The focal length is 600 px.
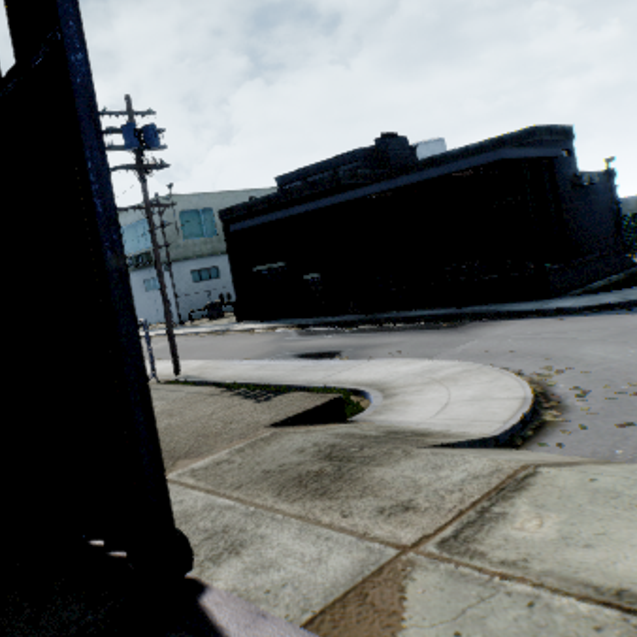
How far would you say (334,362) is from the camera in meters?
18.5

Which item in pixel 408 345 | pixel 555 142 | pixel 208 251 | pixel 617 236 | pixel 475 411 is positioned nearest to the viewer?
pixel 475 411

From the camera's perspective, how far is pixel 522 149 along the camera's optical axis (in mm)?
24745

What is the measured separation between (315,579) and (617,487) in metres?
3.15

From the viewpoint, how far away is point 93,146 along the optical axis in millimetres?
4918

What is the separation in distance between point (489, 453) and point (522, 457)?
419 mm

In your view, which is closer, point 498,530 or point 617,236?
point 498,530

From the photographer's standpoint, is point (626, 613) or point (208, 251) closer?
point (626, 613)

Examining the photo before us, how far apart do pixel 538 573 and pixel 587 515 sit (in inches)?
44.5

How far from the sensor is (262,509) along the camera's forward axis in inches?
275

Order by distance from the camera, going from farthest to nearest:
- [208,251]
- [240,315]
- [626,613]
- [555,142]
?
1. [208,251]
2. [240,315]
3. [555,142]
4. [626,613]

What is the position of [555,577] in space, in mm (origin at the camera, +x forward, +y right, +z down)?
(5070, 1726, 1939)

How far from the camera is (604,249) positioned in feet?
105

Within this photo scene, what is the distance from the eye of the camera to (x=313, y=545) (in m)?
6.00

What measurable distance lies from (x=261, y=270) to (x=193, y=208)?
552 inches

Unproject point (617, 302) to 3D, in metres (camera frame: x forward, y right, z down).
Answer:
(21.63, 9.49, -0.62)

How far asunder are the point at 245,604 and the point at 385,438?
15.5ft

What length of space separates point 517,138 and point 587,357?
52.5ft

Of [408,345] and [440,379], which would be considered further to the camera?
[408,345]

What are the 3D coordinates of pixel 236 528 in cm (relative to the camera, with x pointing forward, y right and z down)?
(658, -92, 224)

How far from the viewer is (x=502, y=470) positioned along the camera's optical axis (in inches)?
287

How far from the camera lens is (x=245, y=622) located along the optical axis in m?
4.76

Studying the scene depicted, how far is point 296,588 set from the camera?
527 centimetres
